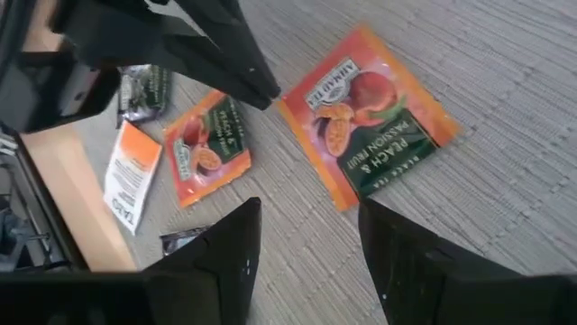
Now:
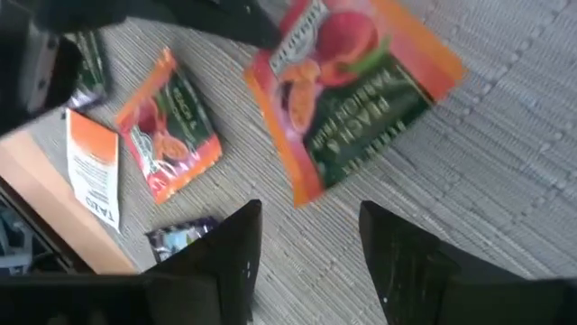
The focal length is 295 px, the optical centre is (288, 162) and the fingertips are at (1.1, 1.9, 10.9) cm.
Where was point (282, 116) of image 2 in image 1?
[318, 142]
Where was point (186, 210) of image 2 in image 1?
[204, 216]
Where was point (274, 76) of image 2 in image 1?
[311, 110]
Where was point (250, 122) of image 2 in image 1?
[278, 143]
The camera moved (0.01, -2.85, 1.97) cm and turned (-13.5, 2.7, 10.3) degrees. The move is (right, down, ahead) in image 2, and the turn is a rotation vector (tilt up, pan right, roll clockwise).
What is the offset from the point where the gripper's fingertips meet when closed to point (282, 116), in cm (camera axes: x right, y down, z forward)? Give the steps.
Same point in image 1: (318, 142)
Lens distortion: small
Corrected for the turn = (318, 142) rotated by (13.5, -2.7, -10.3) degrees = (294, 66)
Shift in y = 66 - 116 = -50 px
Pixels from centre = 66 - 162 = -96 px
Depth = (focal length * move down - pixels from centre * move ahead) / shift = (295 * (-2.85) - (-96) * 1.97) / (-50) = (-840.75 - (-189.12)) / (-50) = -651.63 / (-50) = 13.0 cm
Right of the camera = (x - centre x) * depth / focal length = (282 - 288) * 13.0 / 295 = -0.3 cm
Down from the camera = (y - centre y) * depth / focal length = (116 - 162) * 13.0 / 295 = -2.0 cm
From the fingertips = (right, down, depth) - fingertips = (-0.3, -2.0, 13.0) - (1.1, 1.9, 10.9) = (-1.4, -3.9, 2.1) cm
Would the fingertips close on that exact spot? no
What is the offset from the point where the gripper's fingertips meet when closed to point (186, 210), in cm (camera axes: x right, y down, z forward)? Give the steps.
Same point in image 1: (204, 216)
Lens distortion: small
Corrected for the turn = (204, 216) rotated by (13.5, -2.7, -10.3) degrees = (195, 162)
Shift in y = 162 - 210 = -48 px
Pixels from centre = 162 - 162 = 0 px
Depth = (focal length * move down - pixels from centre * move ahead) / shift = (295 * (-2.85) - 0 * 1.97) / (-48) = (-840.75 - 0) / (-48) = -840.75 / (-48) = 17.5 cm
Right of the camera = (x - centre x) * depth / focal length = (186 - 288) * 17.5 / 295 = -6.1 cm
Down from the camera = (y - centre y) * depth / focal length = (210 - 162) * 17.5 / 295 = 2.8 cm
From the fingertips = (right, down, depth) - fingertips = (-6.1, 2.8, 17.5) - (1.1, 1.9, 10.9) = (-7.2, 0.9, 6.6) cm
Would the fingertips close on that exact spot? no
